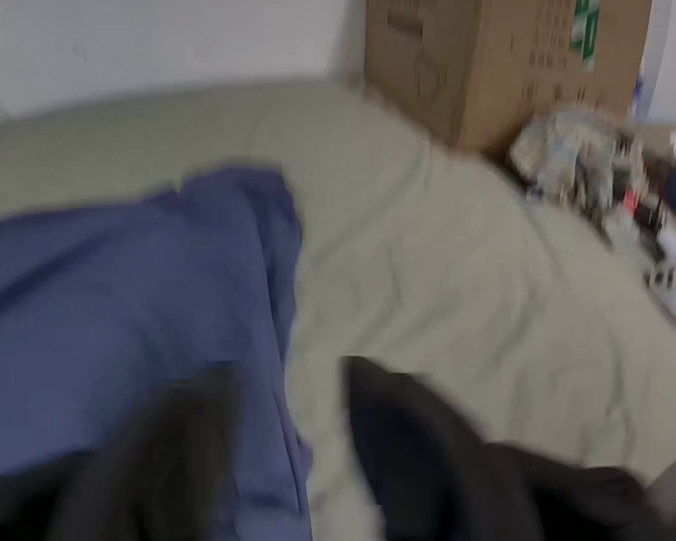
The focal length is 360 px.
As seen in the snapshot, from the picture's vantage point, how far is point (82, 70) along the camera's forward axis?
79.4cm

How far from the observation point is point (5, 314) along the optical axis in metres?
0.284

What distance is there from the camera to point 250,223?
0.410m

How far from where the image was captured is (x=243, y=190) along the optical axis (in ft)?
1.474

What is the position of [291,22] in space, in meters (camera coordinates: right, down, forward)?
(-0.125, -0.742, 0.885)

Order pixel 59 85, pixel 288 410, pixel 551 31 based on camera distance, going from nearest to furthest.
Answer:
pixel 288 410 → pixel 551 31 → pixel 59 85

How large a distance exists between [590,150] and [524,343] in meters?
0.421

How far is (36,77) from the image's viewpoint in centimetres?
74.7

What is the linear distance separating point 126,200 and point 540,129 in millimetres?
711

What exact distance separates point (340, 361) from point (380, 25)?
0.918m

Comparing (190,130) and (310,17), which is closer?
(190,130)

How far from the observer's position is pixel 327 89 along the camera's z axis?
0.894 m

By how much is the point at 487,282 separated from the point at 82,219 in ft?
1.748

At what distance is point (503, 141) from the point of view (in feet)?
2.089

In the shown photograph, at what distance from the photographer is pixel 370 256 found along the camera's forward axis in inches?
16.58

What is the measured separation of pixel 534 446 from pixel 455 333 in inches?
5.44

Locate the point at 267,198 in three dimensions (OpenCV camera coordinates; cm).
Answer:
(-9.3, -9.5, 45.6)

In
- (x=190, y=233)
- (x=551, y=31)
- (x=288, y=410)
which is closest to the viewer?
(x=288, y=410)

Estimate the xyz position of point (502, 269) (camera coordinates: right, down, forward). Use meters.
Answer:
(0.204, 0.005, 0.416)

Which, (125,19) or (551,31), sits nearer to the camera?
(551,31)

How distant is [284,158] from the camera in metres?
0.580

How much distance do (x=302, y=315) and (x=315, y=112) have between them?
0.567 metres

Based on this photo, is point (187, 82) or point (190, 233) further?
point (187, 82)
